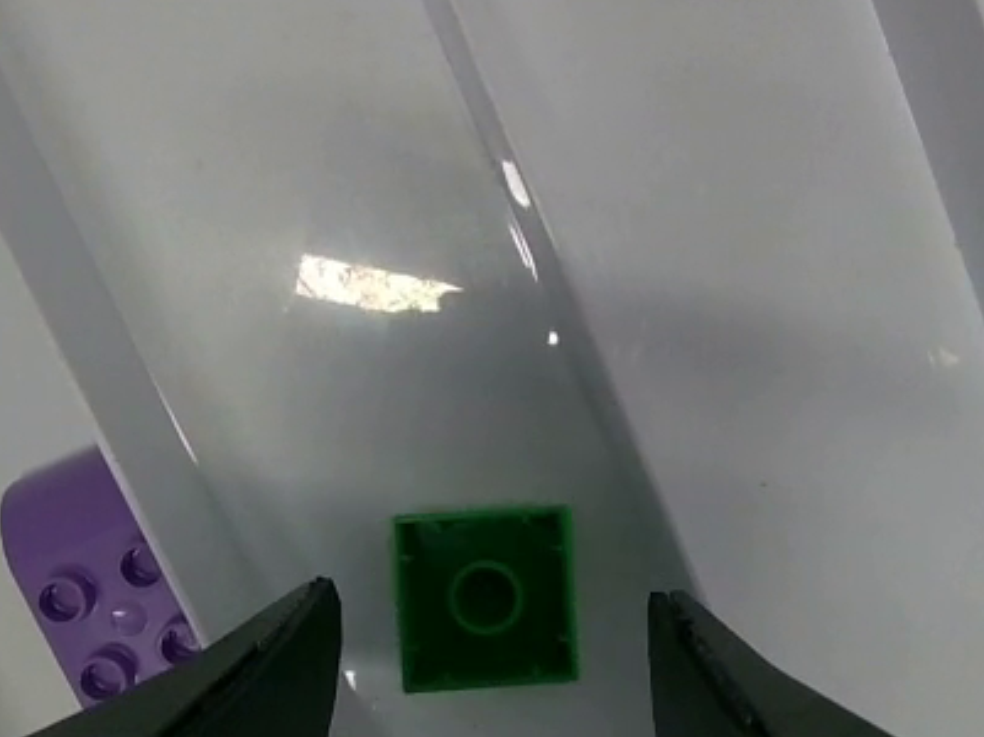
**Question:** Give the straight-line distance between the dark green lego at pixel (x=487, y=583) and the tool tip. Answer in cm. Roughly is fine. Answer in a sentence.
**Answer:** I'd put it at 3 cm.

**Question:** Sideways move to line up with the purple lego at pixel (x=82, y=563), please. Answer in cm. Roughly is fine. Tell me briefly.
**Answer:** Roughly 8 cm left for the purple lego at pixel (x=82, y=563).

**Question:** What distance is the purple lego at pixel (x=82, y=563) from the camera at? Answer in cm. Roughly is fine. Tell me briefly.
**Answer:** About 17 cm from the camera.

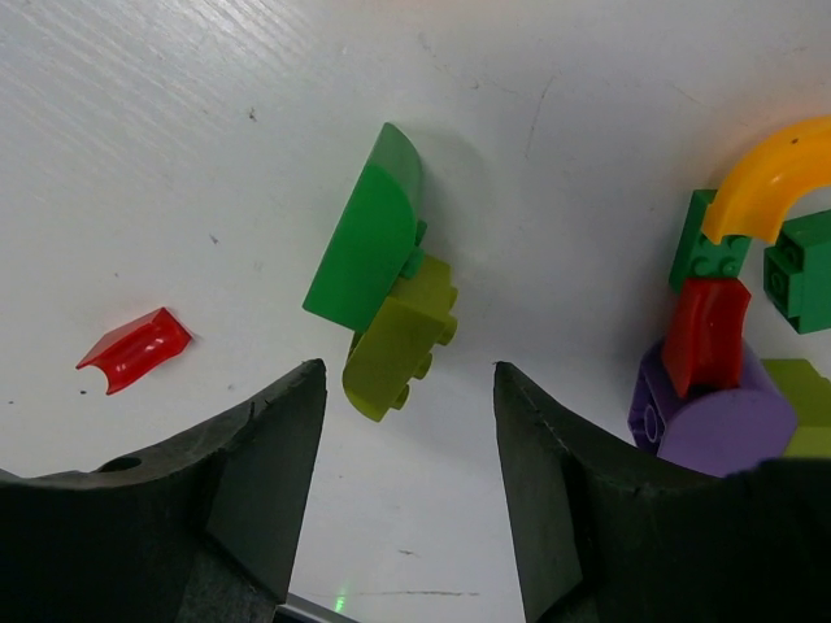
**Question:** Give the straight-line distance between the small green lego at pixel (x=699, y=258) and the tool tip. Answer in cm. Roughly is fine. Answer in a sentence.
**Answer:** I'd put it at 9 cm.

